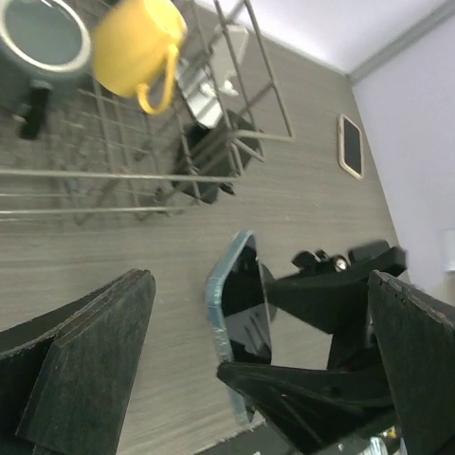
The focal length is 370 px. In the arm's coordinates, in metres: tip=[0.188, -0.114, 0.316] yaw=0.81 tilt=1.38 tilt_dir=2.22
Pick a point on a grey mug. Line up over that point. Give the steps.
Grey mug: at (34, 45)
Going straight down, the gripper lands at: (60, 351)
Error right in the image ≈ -0.100 m
Error up in the image ≈ 0.224 m
Image right, in the arm's axes = (cos(yaw), sin(yaw)) = (cos(0.81), sin(0.81)) = (0.689, 0.724)
Image up, in the arm's axes = (-sin(yaw), cos(yaw)) = (-0.724, 0.689)
Move = error right * image right + error up * image up = -0.100 * (0.689, 0.724) + 0.224 * (-0.724, 0.689) = (-0.231, 0.082) m
Target = tip + move = (0.188, -0.114) + (-0.231, 0.082) = (-0.043, -0.032) m
Distance to move = sqrt((-0.231)^2 + 0.082^2) = 0.245 m
Lined up already (within 0.02 m)? 0.245 >= 0.02, so no
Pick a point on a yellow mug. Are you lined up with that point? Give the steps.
Yellow mug: at (137, 40)
Going straight down, the gripper lands at: (60, 351)
Error right in the image ≈ -0.021 m (measured parallel to the ground, though from here the point appears right of the landing spot)
Error up in the image ≈ 0.296 m
Image right, in the arm's axes = (cos(yaw), sin(yaw)) = (cos(0.81), sin(0.81)) = (0.689, 0.724)
Image up, in the arm's axes = (-sin(yaw), cos(yaw)) = (-0.724, 0.689)
Move = error right * image right + error up * image up = -0.021 * (0.689, 0.724) + 0.296 * (-0.724, 0.689) = (-0.229, 0.189) m
Target = tip + move = (0.188, -0.114) + (-0.229, 0.189) = (-0.041, 0.075) m
Distance to move = sqrt((-0.229)^2 + 0.189^2) = 0.297 m
Lined up (within 0.02 m)? 0.297 >= 0.02, so no
